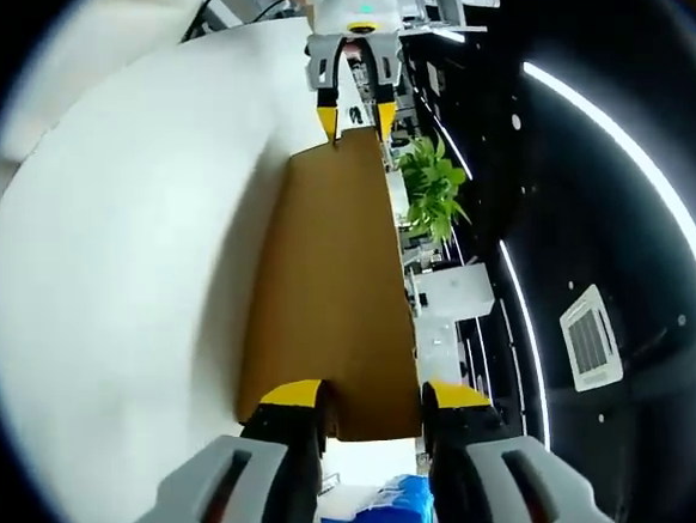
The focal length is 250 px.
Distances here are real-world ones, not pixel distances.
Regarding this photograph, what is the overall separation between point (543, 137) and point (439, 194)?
261.3 cm

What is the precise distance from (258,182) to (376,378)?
0.192m

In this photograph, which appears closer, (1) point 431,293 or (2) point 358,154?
(2) point 358,154

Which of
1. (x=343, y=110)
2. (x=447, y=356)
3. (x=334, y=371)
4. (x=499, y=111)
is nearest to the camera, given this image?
(x=334, y=371)

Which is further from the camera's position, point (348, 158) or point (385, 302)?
point (348, 158)

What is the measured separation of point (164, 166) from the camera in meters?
0.112

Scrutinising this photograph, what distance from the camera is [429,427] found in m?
0.075

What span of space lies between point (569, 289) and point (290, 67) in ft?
10.643

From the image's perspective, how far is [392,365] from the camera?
0.369 ft

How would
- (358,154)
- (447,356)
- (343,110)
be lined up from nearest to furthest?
(358,154), (343,110), (447,356)

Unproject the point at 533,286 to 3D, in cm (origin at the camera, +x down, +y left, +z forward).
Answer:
(35.7, -275.3, 299.1)

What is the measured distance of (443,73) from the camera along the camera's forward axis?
3.942m

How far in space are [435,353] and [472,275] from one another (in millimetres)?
4724

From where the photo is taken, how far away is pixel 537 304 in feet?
9.552

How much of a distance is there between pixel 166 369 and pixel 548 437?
15.046 feet

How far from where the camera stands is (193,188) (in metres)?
0.136

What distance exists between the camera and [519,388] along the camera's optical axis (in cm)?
369.5

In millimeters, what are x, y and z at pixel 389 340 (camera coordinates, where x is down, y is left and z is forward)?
(39, -20, 120)

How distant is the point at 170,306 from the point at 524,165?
3.757 m

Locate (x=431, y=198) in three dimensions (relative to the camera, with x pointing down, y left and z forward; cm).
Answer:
(-20.5, -26.4, 75.9)

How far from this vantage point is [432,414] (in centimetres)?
8.0

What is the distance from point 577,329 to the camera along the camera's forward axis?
171.7 centimetres

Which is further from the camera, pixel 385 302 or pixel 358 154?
pixel 358 154
